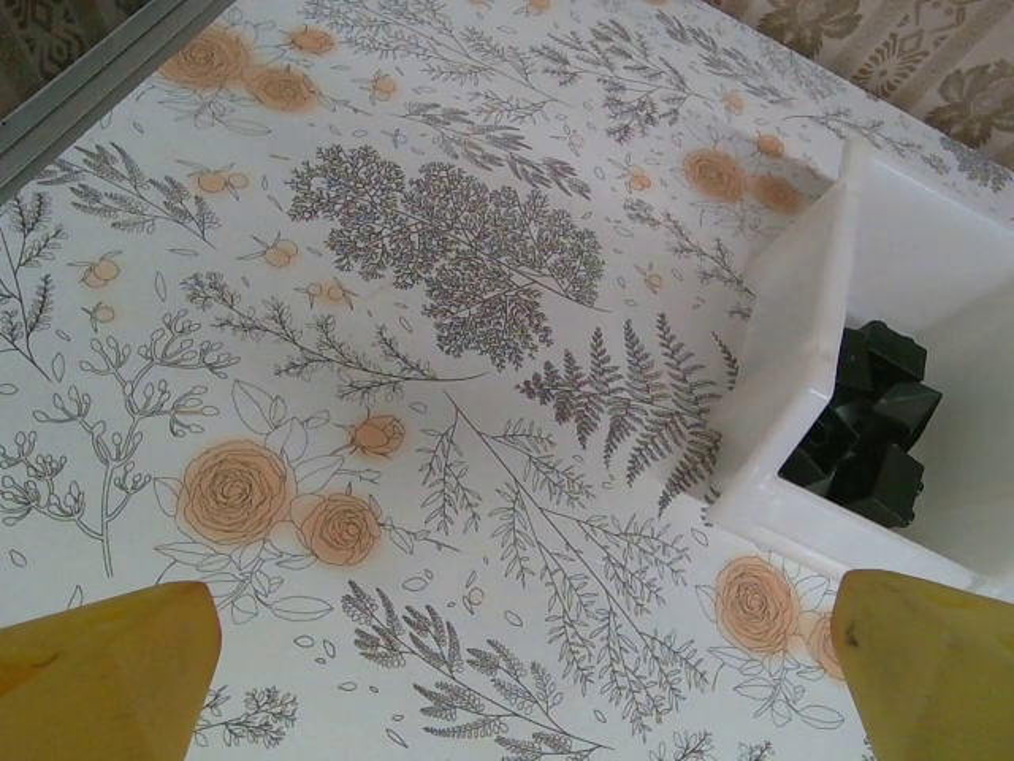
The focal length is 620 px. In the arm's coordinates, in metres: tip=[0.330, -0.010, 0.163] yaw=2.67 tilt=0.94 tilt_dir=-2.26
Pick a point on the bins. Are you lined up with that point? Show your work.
Bins: at (792, 365)
Spot straight below the gripper: (408, 653)
Gap right in the image ~ 0.129 m
Gap up in the image ~ 0.096 m
Image right, in the arm's axes = (cos(yaw), sin(yaw)) = (cos(2.67), sin(2.67)) = (-0.891, 0.454)
Image up, in the arm's axes = (-sin(yaw), cos(yaw)) = (-0.454, -0.891)
Move = gap right * image right + gap up * image up = 0.129 * (-0.891, 0.454) + 0.096 * (-0.454, -0.891) = (-0.159, -0.027) m
Goal = tip + move = (0.330, -0.010) + (-0.159, -0.027) = (0.171, -0.037) m
Length of the move = sqrt((-0.159)**2 + (-0.027)**2) = 0.161 m
Lined up (within 0.02 m)? 0.161 >= 0.02, so no
